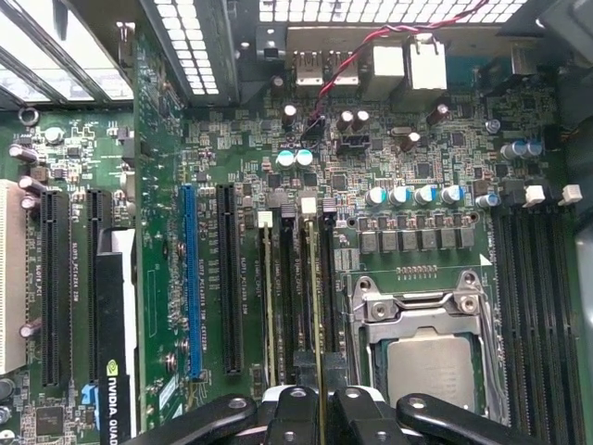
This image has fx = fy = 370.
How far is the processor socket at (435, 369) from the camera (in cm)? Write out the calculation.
True size ≈ 4.3 cm
Edges: (387, 369), (473, 369)
Size in the image = 473 - 387 = 86 px
Depth = focal length · true size / size in the image = 370 · 4.3 / 86 = 18.5 cm
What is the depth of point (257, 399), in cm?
17.6
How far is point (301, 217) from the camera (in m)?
0.179
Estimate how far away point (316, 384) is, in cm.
13.9
